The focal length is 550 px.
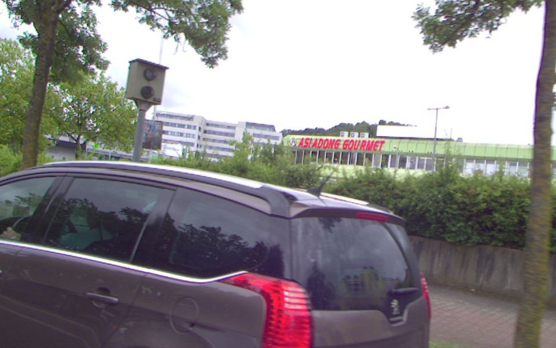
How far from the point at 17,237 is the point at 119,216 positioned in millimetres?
843

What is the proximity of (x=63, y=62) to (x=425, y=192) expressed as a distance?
8.61 meters

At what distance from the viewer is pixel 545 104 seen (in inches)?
189

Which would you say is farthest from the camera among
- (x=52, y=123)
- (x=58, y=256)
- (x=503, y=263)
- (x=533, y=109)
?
(x=52, y=123)

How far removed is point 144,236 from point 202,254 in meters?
0.82

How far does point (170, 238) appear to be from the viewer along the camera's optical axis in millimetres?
3138

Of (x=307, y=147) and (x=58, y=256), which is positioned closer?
(x=58, y=256)

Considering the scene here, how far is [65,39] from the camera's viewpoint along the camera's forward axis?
12407 mm

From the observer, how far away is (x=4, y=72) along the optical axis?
161ft

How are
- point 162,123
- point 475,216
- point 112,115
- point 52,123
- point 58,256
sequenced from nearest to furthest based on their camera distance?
point 58,256
point 475,216
point 162,123
point 52,123
point 112,115

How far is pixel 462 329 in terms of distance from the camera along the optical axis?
7.18 meters

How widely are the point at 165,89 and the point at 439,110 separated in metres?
25.9

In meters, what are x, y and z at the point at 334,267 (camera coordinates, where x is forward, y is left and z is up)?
(2.22, -0.23, -0.37)

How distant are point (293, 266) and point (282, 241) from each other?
349 millimetres

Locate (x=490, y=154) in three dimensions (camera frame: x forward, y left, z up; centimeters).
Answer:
(5480, -2178, 200)

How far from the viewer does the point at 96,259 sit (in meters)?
3.11

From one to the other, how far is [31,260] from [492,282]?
9281mm

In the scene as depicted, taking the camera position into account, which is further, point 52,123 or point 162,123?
point 52,123

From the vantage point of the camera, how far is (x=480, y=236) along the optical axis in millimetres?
10868

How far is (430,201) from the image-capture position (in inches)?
440

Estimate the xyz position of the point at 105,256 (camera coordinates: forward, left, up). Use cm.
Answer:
(334, 99, -47)

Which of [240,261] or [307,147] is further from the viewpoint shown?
[307,147]

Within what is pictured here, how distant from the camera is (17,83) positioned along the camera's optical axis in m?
48.4
